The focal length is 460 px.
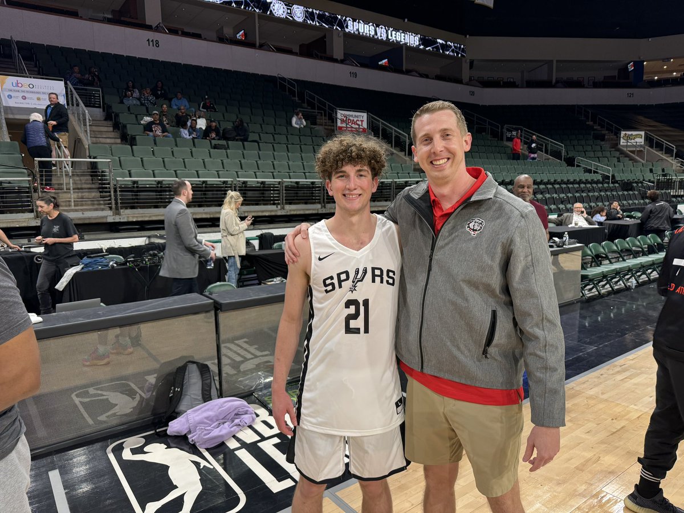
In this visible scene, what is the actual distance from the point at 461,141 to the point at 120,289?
17.0 feet

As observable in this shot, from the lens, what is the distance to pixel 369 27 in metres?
20.8

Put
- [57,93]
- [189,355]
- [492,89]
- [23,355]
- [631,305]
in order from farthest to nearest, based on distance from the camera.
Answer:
[492,89]
[57,93]
[631,305]
[189,355]
[23,355]

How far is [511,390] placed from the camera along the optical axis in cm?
152

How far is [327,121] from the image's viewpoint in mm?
17328

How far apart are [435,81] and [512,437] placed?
23.1 m

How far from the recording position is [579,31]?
2452 cm

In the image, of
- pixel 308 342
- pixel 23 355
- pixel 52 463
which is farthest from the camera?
pixel 52 463

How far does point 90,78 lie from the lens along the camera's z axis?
41.3 ft

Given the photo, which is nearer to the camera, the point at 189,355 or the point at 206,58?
the point at 189,355

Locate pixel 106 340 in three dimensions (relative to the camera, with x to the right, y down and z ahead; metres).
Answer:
(-1.42, 0.50, 2.78)

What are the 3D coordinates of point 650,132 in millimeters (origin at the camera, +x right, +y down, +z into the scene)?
(15727, -6329, 23609)

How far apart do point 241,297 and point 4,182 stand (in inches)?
247

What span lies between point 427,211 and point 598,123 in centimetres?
2733

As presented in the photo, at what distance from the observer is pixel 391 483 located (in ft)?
8.02

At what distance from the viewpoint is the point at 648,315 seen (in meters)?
5.83

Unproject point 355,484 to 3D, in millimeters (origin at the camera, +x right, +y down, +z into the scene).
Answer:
(71, 1218, 2467)

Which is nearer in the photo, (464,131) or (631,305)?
(464,131)

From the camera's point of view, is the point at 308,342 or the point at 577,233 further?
the point at 577,233

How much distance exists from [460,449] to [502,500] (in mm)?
203

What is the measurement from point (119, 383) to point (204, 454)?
704 millimetres

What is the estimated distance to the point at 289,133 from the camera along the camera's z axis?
47.4 ft

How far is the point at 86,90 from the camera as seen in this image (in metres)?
12.0
